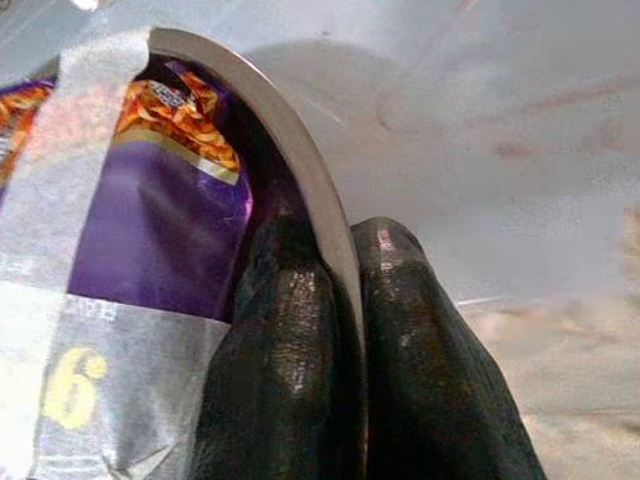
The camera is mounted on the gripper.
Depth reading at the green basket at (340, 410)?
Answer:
green basket not found
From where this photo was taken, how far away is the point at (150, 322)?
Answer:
0.096 m
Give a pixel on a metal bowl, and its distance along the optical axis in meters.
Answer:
(307, 184), 0.091 m
